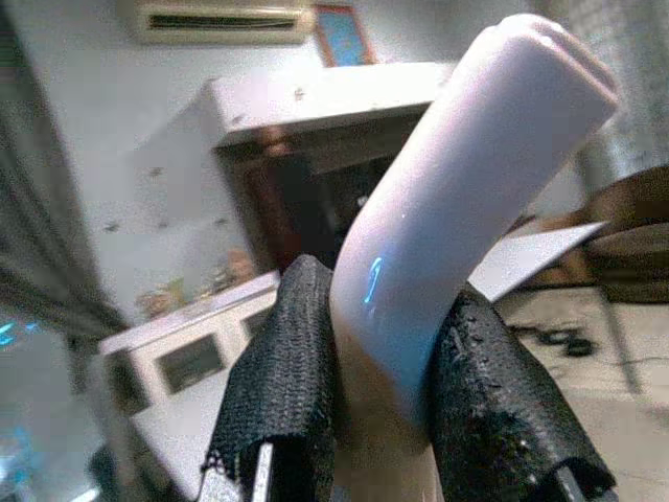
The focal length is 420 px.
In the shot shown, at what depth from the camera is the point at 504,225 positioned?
7.1 centimetres

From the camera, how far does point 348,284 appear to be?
70 millimetres

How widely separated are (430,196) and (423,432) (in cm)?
4.1

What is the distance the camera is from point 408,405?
0.230 ft

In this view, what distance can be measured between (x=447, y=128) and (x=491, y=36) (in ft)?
0.052

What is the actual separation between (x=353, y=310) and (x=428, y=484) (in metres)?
0.041

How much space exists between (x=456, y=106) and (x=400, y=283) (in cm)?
2.9

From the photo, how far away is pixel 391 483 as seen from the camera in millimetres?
79

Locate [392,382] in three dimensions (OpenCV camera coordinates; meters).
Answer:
(0.009, 0.022, 0.069)

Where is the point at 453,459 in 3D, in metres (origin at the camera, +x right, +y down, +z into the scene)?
(0.017, 0.031, 0.061)

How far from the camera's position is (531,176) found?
0.222ft

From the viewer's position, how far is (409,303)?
0.220 feet

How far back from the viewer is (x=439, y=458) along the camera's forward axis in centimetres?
6.6

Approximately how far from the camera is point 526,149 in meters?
0.065

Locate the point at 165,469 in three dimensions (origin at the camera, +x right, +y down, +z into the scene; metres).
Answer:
(-0.322, 0.423, 0.804)

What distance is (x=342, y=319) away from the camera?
0.070 m
